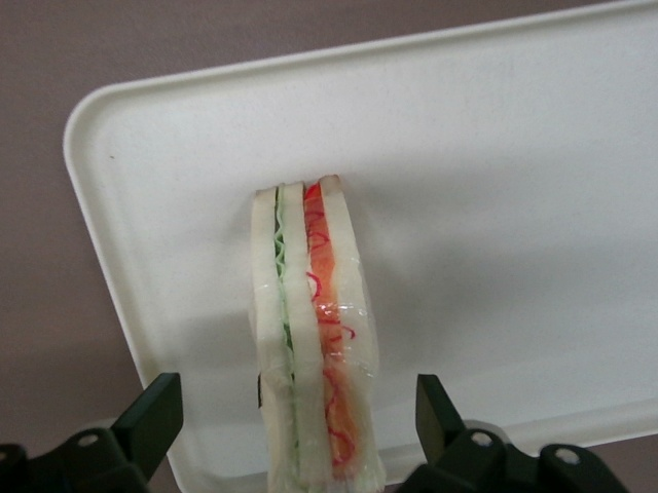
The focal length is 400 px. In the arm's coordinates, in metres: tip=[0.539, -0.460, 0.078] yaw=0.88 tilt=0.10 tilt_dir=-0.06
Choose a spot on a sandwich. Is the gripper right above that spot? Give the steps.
Sandwich: pixel (308, 349)
Spot straight below the gripper: (302, 379)
Gap right in the picture: about 0.003 m
Gap up in the picture: about 0.015 m
Picture right, in the arm's axes = (cos(yaw), sin(yaw)) = (cos(0.88), sin(0.88)) = (0.637, 0.771)
Picture up, in the arm's axes = (-sin(yaw), cos(yaw)) = (-0.771, 0.637)
Move = gap right * picture right + gap up * picture up = 0.003 * (0.637, 0.771) + 0.015 * (-0.771, 0.637) = (-0.010, 0.012) m
New position = tip + move = (0.539, -0.460) + (-0.010, 0.012) = (0.529, -0.448) m
Length of the move = sqrt((-0.010)^2 + 0.012^2) = 0.016 m
Lined up (within 0.02 m)? 0.016 < 0.02, so yes
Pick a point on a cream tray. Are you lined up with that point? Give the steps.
Cream tray: pixel (494, 185)
Spot straight below the gripper: (302, 379)
Gap right in the picture: about 0.108 m
Gap up in the picture: about 0.071 m
Picture right, in the arm's axes = (cos(yaw), sin(yaw)) = (cos(0.88), sin(0.88)) = (0.637, 0.771)
Picture up, in the arm's axes = (-sin(yaw), cos(yaw)) = (-0.771, 0.637)
Move = gap right * picture right + gap up * picture up = 0.108 * (0.637, 0.771) + 0.071 * (-0.771, 0.637) = (0.014, 0.128) m
New position = tip + move = (0.539, -0.460) + (0.014, 0.128) = (0.553, -0.332) m
Length of the move = sqrt(0.014^2 + 0.128^2) = 0.129 m
Lined up (within 0.02 m)? 0.129 >= 0.02, so no
